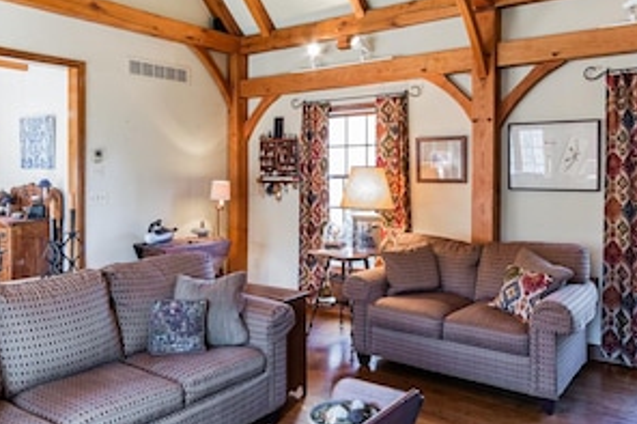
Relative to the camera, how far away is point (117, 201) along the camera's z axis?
5.48 meters

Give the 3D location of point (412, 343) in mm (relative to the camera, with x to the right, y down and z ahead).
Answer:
(648, 905, 4120)

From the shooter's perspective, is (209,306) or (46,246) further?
(46,246)

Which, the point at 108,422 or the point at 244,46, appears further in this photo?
the point at 244,46

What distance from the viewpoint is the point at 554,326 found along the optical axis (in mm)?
3520

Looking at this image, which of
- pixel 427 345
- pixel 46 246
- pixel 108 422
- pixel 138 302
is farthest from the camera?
pixel 46 246

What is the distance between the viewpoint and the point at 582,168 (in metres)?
4.54

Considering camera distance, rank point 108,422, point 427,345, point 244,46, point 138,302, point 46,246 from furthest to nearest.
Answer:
1. point 244,46
2. point 46,246
3. point 427,345
4. point 138,302
5. point 108,422

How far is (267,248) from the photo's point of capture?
654 centimetres

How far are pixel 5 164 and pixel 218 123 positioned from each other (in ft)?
8.38

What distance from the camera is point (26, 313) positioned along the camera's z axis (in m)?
2.73

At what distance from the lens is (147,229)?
5794mm

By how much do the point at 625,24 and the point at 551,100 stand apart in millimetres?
753

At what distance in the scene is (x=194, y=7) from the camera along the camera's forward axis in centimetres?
608

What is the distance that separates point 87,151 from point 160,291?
2.42m

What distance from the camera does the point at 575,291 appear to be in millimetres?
3974

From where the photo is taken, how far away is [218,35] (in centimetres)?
625

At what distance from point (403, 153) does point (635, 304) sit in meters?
2.25

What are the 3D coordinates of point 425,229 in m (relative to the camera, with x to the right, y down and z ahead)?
(1.00, 0.14, 5.46)

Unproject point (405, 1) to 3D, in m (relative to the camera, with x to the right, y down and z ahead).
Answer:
(0.82, -2.02, 5.31)

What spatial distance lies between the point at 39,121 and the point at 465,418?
5.11 metres

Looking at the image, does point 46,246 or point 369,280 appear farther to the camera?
point 46,246

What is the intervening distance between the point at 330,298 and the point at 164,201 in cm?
202
